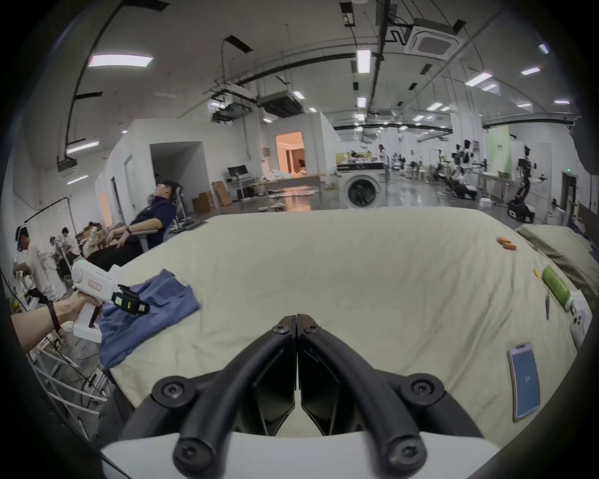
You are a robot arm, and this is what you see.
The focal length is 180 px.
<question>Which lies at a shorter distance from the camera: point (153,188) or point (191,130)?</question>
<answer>point (153,188)</answer>
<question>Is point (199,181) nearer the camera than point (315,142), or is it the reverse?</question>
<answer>point (199,181)</answer>
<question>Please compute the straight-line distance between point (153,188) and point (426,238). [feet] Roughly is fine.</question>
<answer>approx. 17 ft</answer>
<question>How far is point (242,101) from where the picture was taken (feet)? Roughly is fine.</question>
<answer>approx. 17 ft</answer>
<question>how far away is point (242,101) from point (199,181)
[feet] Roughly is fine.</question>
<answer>approx. 12 ft</answer>
